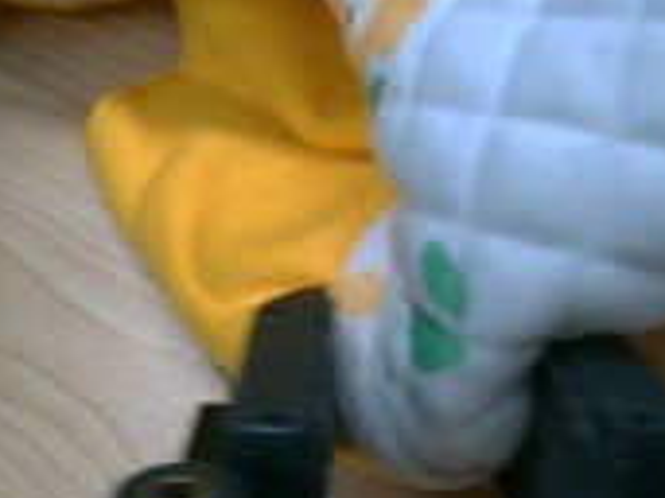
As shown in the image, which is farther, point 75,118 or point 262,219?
point 75,118

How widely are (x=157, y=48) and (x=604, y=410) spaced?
14.2 cm

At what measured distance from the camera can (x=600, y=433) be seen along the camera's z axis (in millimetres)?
71

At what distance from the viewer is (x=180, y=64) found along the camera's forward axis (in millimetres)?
171

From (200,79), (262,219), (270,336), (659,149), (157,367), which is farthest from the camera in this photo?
(200,79)

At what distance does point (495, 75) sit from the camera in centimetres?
7.4

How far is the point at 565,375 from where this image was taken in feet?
0.255

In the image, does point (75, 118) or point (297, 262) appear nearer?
point (297, 262)

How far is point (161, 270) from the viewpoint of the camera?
12.8 cm

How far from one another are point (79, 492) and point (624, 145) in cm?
9.9

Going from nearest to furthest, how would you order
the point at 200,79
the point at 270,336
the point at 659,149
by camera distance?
1. the point at 659,149
2. the point at 270,336
3. the point at 200,79

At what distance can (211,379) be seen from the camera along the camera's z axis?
0.136m

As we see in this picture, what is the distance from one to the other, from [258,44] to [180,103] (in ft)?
0.061

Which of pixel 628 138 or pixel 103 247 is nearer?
pixel 628 138

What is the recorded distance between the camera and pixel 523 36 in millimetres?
73

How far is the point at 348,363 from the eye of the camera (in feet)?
0.294

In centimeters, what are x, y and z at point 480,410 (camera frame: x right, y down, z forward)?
(1.4, 1.6, 8.0)

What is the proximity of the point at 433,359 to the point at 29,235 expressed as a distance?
0.108 metres

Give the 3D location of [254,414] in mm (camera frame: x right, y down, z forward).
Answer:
(-7, 15, 73)

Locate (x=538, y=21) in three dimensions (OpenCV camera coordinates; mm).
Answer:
(17, -19, 72)

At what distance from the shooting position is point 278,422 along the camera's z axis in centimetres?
7.2
